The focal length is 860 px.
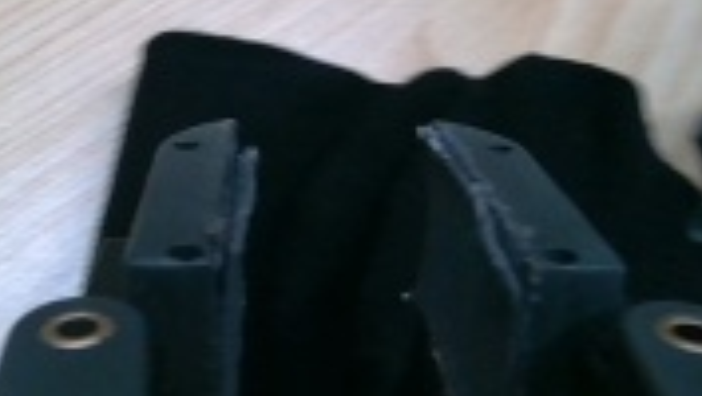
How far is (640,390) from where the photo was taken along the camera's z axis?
2.63 inches

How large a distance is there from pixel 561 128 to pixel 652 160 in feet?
0.065

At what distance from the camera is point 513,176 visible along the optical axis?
9.3 centimetres

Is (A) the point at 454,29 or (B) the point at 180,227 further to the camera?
(A) the point at 454,29

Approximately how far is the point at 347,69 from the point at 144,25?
0.045 meters

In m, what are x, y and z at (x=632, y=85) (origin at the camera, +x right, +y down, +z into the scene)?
(0.059, -0.024, 0.188)

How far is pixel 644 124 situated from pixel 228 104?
0.086m

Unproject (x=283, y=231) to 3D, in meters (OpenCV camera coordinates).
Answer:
(-0.012, 0.006, 0.148)

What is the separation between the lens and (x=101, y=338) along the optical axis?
6.7 centimetres

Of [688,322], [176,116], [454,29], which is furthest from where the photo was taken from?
[454,29]

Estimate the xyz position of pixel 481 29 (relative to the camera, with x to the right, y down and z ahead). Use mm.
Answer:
(30, -39, 202)

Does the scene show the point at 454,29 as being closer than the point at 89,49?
No

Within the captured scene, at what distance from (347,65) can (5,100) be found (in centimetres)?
7.2

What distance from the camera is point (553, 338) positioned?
0.078 m

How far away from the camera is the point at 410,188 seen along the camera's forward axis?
15.9 centimetres

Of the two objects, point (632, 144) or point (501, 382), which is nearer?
point (501, 382)

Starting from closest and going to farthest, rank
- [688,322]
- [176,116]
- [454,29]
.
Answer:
1. [688,322]
2. [176,116]
3. [454,29]

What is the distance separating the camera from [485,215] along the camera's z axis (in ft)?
0.287

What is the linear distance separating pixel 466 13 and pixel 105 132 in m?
0.090

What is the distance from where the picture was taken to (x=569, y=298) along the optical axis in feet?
0.251

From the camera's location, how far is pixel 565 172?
173 millimetres

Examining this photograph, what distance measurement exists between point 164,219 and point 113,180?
7.7 centimetres

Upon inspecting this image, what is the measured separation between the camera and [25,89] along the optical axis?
163 millimetres
